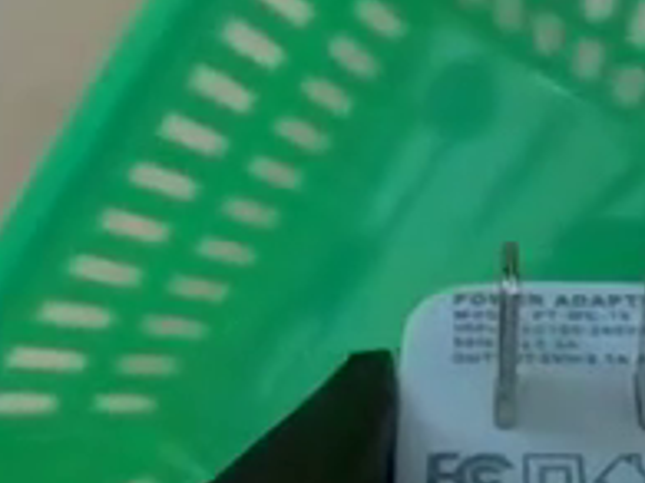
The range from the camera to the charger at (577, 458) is 9 cm.
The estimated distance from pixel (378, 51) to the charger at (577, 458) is 9 cm.
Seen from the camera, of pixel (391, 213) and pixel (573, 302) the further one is pixel (391, 213).
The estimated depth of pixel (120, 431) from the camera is 16 cm.
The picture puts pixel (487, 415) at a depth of 9 cm.
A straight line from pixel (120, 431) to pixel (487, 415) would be 8 cm long.
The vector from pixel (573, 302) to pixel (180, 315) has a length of 8 cm.
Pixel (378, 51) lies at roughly 16 cm from the camera.
